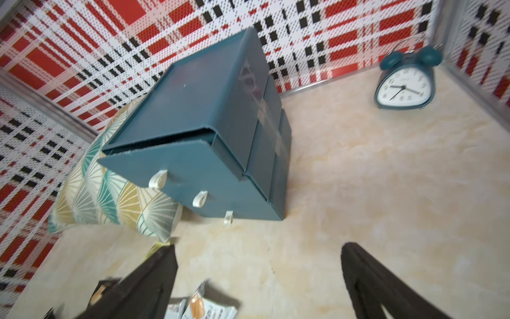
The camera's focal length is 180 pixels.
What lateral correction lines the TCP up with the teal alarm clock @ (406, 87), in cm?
Lining my fingers up with the teal alarm clock @ (406, 87) takes a sideways move of 26.4 cm right.
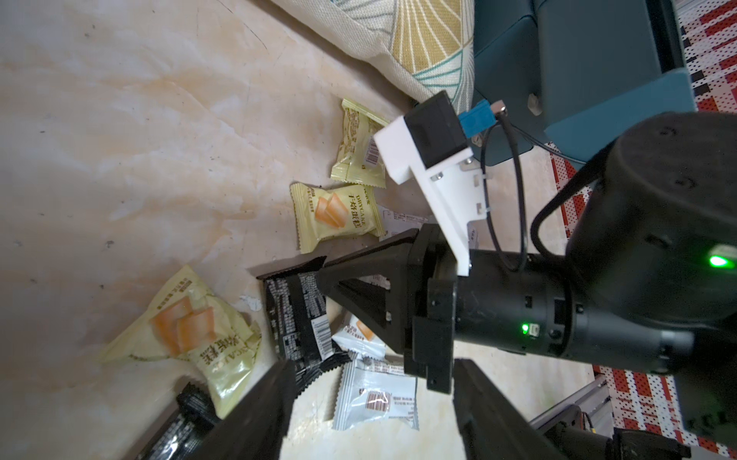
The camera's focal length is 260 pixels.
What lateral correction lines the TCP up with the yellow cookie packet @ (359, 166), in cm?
Lining my fingers up with the yellow cookie packet @ (359, 166) takes a sideways move of 1.2 cm left.
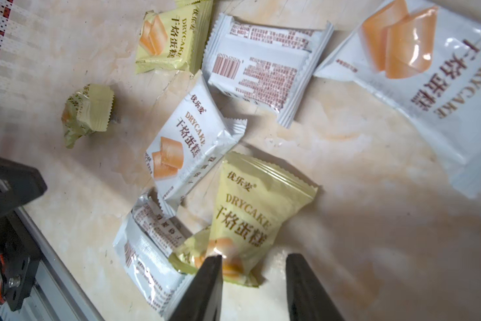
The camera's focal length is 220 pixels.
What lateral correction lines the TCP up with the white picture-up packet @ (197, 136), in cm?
Lining my fingers up with the white picture-up packet @ (197, 136) takes a sideways move of 3.6 cm left.
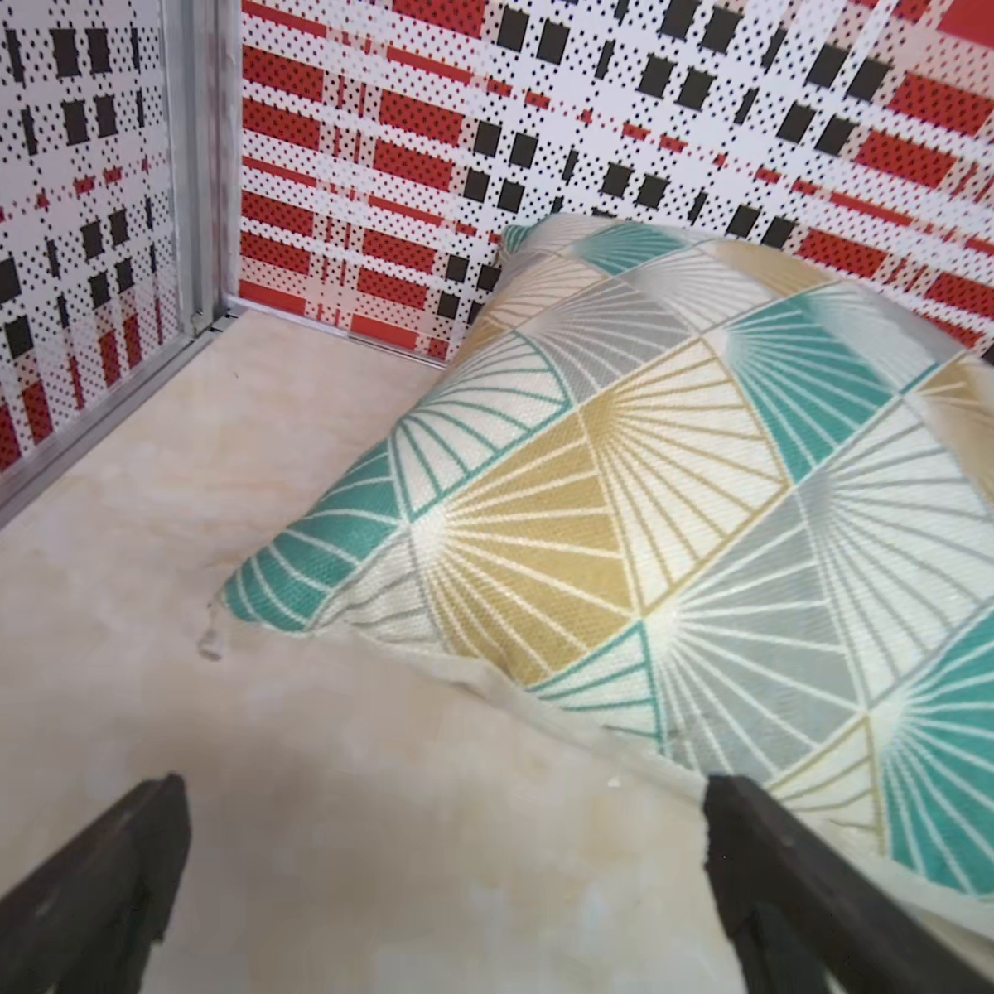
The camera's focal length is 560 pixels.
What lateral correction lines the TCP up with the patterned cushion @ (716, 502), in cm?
Lining my fingers up with the patterned cushion @ (716, 502) takes a sideways move of 9.5 cm right.
